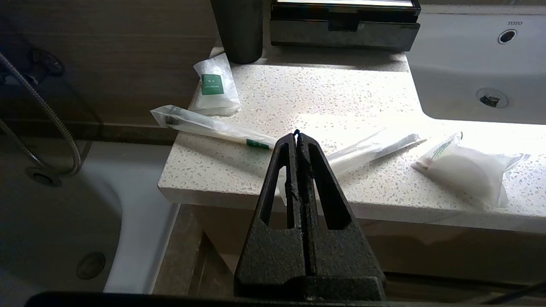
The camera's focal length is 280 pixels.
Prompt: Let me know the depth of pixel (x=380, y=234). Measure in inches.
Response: It's 14.4 in away.

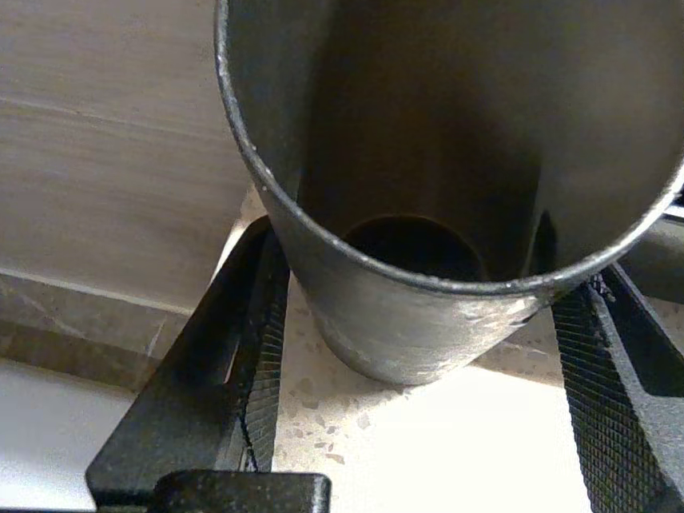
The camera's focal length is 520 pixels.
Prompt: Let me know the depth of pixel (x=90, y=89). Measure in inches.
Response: It's 7.9 in away.

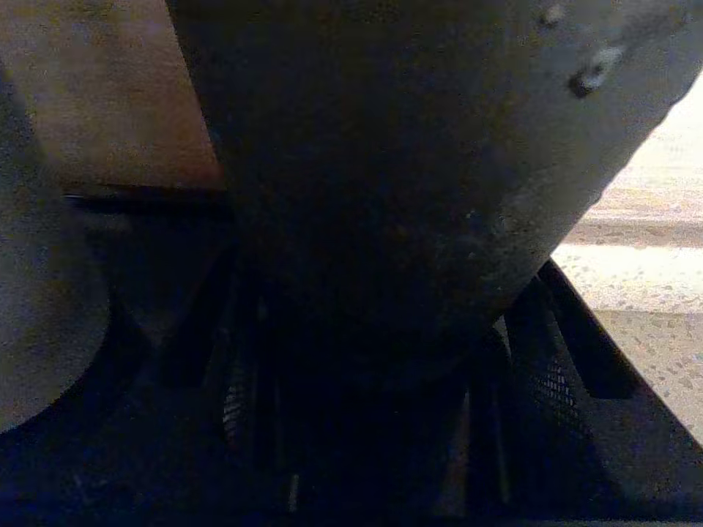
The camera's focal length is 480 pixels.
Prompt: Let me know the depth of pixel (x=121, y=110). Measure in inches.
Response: It's 6.0 in away.

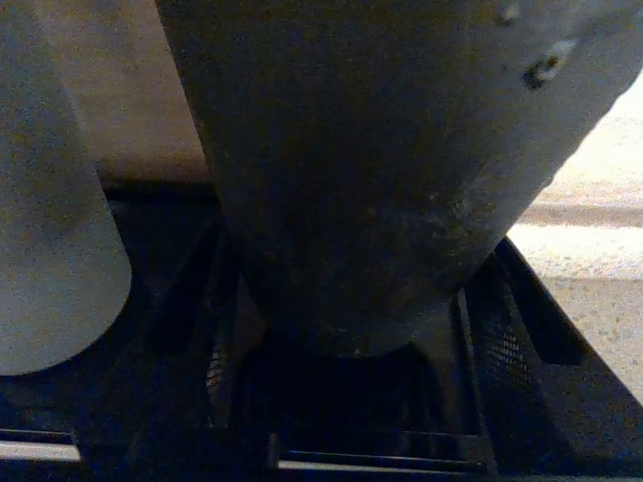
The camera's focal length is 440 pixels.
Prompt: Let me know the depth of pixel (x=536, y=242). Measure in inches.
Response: It's 8.9 in away.

